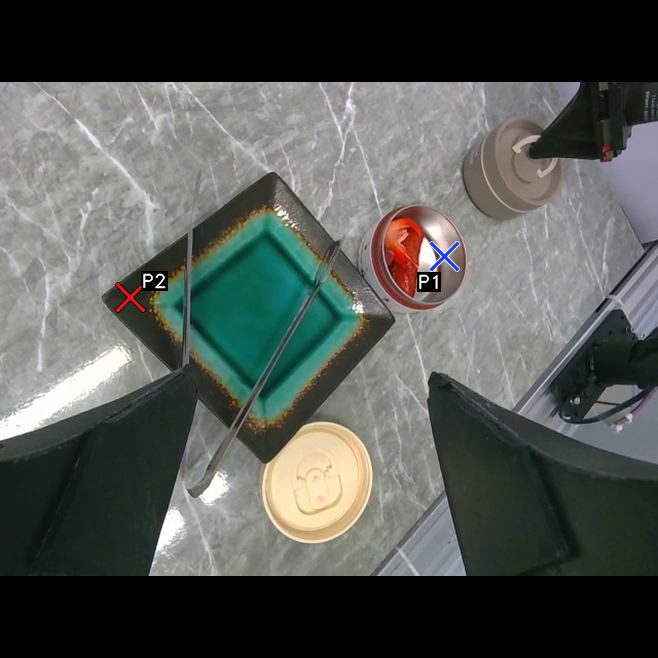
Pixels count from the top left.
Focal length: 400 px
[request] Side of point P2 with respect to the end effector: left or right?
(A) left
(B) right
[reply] A
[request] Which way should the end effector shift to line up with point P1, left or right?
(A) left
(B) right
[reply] B
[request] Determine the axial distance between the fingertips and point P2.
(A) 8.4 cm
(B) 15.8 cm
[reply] B
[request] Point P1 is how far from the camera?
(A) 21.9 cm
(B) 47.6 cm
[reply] B
